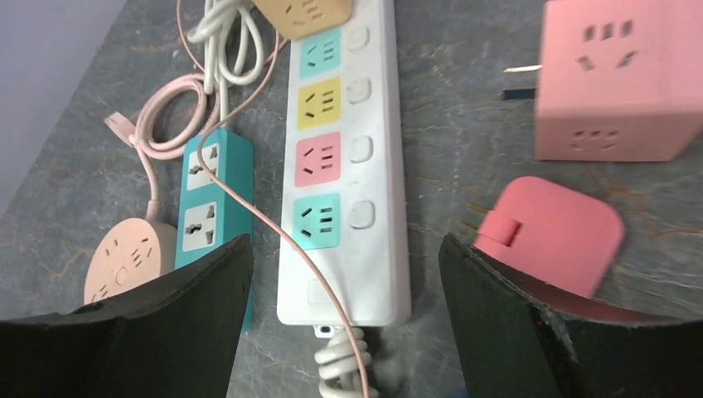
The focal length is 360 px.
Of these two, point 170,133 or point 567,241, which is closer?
point 567,241

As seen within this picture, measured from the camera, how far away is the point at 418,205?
0.746 ft

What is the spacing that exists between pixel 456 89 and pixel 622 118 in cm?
10.9

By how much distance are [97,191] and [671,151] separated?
0.50 metres

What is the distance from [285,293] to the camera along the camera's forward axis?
218 millimetres

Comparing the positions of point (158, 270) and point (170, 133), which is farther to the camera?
point (170, 133)

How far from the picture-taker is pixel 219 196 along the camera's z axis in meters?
0.27

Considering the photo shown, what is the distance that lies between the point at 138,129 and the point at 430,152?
0.30 meters

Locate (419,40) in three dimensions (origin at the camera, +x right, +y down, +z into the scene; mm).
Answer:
(51, -116, 260)

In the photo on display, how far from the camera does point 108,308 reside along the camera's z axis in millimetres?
74

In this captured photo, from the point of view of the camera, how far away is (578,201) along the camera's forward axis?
6.80 inches

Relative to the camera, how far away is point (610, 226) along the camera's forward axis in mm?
164

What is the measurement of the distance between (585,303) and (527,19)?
21.2 cm

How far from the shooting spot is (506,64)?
0.23m

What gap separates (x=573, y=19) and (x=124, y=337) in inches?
7.66

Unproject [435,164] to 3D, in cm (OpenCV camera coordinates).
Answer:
(5.5, -2.3, 22.9)

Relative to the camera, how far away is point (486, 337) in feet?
0.32

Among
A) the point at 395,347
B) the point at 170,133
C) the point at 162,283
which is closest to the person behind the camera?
the point at 162,283

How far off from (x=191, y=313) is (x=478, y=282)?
0.08m

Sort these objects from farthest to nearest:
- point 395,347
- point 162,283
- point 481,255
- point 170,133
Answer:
point 170,133
point 395,347
point 481,255
point 162,283

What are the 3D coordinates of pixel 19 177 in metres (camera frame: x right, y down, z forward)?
(-0.493, -0.035, 0.531)

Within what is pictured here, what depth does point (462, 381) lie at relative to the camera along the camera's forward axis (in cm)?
19.0

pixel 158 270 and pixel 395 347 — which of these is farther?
pixel 158 270
